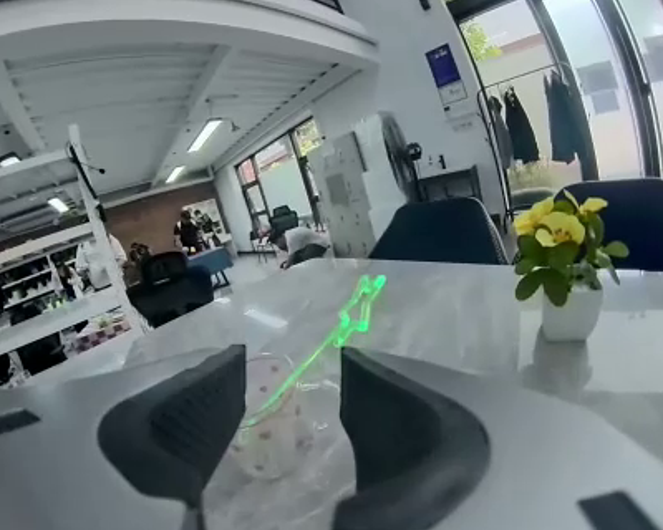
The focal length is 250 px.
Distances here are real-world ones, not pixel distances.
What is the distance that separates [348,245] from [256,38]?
2752 mm

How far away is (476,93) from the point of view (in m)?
2.156

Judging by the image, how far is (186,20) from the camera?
0.971m

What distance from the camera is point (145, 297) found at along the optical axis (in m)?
1.164

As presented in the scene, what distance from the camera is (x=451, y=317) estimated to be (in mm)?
362

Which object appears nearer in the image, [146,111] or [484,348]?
[484,348]

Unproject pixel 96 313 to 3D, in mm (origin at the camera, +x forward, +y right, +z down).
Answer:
(932, -1140, 290)

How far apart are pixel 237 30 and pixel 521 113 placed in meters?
2.581

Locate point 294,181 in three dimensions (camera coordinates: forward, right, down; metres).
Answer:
(4.549, -0.701, -1.598)

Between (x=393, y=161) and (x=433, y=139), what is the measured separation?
849 mm

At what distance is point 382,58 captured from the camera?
2518 millimetres

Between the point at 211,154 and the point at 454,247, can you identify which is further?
the point at 211,154

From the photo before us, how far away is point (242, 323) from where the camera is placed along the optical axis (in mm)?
513

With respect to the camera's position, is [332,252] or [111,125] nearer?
[111,125]

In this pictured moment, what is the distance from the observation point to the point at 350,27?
2029 mm

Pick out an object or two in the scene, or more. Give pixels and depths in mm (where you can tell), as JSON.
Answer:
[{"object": "cup", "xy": [267, 424]}, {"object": "stick", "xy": [319, 355], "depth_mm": 359}]

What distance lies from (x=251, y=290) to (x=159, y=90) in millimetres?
2747

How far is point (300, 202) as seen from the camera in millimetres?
4661
